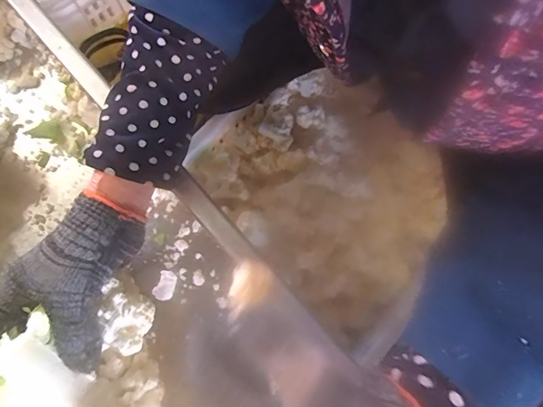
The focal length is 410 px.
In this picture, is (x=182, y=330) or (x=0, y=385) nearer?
(x=0, y=385)

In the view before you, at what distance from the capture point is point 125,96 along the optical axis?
314 mm

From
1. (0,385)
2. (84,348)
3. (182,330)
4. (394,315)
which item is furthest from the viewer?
(394,315)

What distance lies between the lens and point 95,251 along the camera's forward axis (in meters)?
0.29

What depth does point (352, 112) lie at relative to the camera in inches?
23.22

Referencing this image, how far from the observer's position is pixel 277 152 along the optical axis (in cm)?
58.3

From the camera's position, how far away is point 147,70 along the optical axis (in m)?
0.32

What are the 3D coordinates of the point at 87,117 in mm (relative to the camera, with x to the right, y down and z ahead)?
(-190, -91, 410)

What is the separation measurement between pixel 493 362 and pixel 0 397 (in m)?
0.30

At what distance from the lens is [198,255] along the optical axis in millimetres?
411

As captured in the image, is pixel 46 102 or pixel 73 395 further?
pixel 46 102

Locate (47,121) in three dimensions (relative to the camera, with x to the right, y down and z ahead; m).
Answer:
(-0.240, -0.089, 0.421)

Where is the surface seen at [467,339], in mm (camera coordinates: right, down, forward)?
(112, 76, 256)

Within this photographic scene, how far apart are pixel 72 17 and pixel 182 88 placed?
438 millimetres

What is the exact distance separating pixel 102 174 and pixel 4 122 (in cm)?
20.8

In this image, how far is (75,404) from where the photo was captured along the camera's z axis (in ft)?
0.93

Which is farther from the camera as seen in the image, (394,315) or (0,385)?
(394,315)

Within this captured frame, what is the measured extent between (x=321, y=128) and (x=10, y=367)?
448 millimetres

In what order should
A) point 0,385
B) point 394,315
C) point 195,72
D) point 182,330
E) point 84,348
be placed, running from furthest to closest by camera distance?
1. point 394,315
2. point 182,330
3. point 195,72
4. point 84,348
5. point 0,385

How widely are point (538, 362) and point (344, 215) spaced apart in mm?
346

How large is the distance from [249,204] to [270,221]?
3.7 centimetres

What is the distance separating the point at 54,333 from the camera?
28.3cm

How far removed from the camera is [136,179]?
1.021ft
